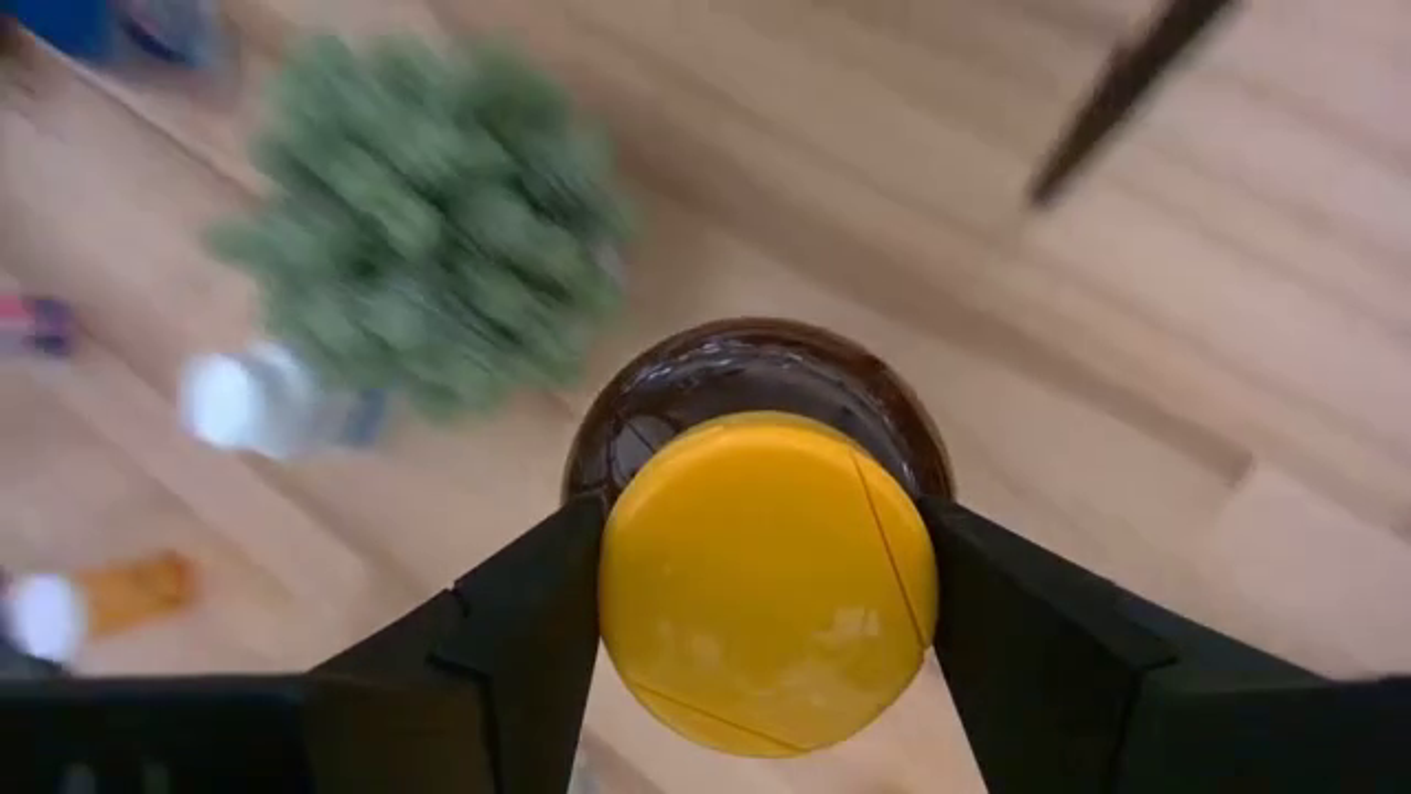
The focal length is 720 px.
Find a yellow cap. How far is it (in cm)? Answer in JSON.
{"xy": [766, 581], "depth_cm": 9.1}
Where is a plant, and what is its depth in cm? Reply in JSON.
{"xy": [424, 243], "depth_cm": 22.7}
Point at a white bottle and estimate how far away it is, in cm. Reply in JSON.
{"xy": [256, 404], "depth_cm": 31.3}
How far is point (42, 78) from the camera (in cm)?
44.9
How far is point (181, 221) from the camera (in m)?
0.423
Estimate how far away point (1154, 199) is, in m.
0.286
